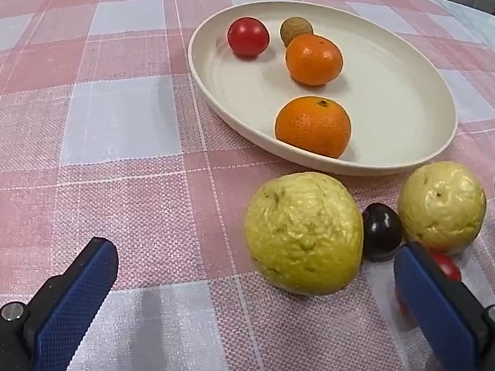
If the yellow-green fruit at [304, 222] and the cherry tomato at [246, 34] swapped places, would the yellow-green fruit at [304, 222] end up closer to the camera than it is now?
No

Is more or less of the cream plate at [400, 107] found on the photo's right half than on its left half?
More

